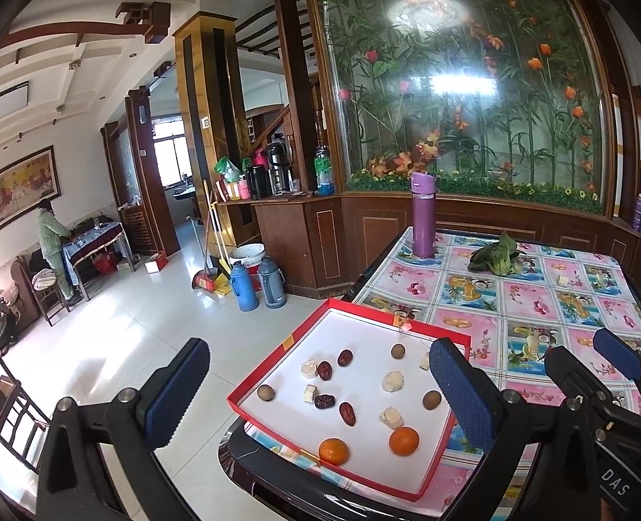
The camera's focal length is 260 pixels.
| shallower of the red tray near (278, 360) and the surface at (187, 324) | red tray near (278, 360) |
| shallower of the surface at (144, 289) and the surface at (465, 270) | surface at (465, 270) |
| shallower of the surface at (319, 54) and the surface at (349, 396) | surface at (349, 396) |
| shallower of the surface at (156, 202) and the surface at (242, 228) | surface at (242, 228) |
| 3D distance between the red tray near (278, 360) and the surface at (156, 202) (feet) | 12 |
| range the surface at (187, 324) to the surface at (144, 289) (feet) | 4 |
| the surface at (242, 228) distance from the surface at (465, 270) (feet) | 6 |
